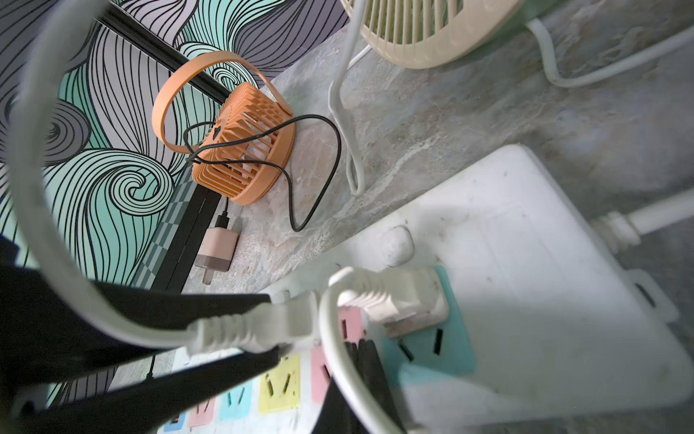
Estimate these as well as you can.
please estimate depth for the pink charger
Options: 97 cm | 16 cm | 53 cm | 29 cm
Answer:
29 cm
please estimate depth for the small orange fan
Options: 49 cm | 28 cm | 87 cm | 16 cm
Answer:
28 cm
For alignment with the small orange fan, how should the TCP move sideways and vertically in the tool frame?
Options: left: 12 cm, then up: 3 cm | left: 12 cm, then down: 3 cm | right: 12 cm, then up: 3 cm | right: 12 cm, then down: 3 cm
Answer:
left: 12 cm, then up: 3 cm
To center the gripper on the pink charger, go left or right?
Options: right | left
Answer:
left
